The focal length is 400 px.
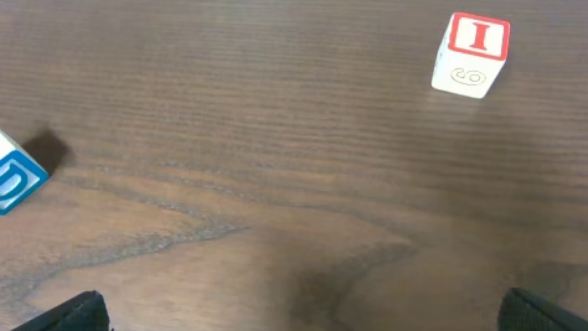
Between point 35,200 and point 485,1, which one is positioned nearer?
point 35,200

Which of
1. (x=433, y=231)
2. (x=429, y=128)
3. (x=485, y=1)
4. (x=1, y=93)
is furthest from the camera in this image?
(x=485, y=1)

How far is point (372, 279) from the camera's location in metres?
0.180

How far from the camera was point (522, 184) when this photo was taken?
20.0cm

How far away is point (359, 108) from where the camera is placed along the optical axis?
0.737 feet

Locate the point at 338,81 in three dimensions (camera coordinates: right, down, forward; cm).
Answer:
(2.6, -4.9, 23.5)

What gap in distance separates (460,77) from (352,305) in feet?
0.436

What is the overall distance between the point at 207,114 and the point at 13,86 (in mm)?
122

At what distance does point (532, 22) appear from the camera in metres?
0.253

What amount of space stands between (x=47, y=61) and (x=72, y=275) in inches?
5.58

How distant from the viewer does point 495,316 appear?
6.70 inches

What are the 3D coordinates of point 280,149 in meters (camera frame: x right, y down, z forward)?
(-0.007, -0.008, 0.214)

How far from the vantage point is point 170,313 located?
0.576 ft

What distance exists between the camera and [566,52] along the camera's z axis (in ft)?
0.788

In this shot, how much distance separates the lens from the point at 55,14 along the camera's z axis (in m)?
0.270

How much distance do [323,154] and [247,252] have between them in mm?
64

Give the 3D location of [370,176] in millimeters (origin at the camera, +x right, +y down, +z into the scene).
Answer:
(39, 6, 204)

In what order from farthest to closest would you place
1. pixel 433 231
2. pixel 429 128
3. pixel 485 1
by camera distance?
pixel 485 1
pixel 429 128
pixel 433 231

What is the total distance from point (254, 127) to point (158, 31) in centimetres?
9.9

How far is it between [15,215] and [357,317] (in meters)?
0.175

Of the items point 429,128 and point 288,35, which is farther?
point 288,35

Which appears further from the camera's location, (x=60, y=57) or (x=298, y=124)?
(x=60, y=57)

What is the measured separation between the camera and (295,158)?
0.211m
